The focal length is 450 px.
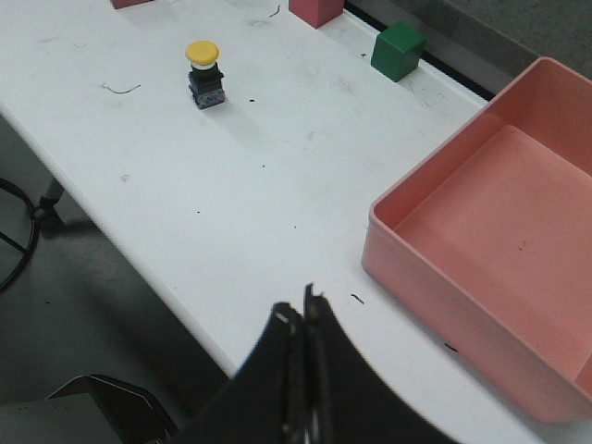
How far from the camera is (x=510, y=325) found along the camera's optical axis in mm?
442

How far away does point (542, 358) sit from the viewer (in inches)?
13.02

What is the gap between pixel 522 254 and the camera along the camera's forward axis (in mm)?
485

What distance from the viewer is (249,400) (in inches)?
2.80

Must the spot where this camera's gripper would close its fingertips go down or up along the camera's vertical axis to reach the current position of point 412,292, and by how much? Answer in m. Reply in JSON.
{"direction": "down", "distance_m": 0.042}

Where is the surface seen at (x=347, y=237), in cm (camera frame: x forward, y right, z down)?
(48.9, 5.8, 2.8)

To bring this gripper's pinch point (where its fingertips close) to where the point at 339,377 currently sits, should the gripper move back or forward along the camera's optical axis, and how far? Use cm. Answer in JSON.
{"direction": "back", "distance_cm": 3.9}

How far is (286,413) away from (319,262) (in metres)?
0.404

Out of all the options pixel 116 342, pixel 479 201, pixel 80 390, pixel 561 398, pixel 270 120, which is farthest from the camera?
pixel 116 342

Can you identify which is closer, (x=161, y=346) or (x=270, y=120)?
(x=270, y=120)

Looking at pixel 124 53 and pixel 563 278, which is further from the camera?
pixel 124 53

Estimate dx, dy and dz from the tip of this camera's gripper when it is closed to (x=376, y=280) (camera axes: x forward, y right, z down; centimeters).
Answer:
(34.5, 8.2, 3.8)

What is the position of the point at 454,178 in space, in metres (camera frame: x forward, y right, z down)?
(0.535, 0.189, -0.039)

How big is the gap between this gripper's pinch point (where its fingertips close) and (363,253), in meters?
0.339

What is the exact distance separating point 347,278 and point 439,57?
0.365 meters

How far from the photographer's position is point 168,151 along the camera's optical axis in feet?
1.750

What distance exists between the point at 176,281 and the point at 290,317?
36.8cm

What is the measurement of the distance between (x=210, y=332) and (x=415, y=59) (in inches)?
17.48

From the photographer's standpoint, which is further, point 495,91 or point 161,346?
point 161,346

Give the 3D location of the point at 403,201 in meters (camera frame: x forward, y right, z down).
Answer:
(0.452, 0.110, -0.010)

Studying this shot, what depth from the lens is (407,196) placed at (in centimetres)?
45.1

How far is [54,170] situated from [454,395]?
18.59 inches

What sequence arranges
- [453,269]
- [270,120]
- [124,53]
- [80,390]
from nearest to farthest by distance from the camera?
[453,269] < [270,120] < [124,53] < [80,390]

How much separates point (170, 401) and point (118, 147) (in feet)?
2.488

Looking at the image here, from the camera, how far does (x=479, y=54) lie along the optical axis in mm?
581

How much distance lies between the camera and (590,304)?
0.459 metres

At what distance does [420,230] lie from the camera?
49.3 centimetres
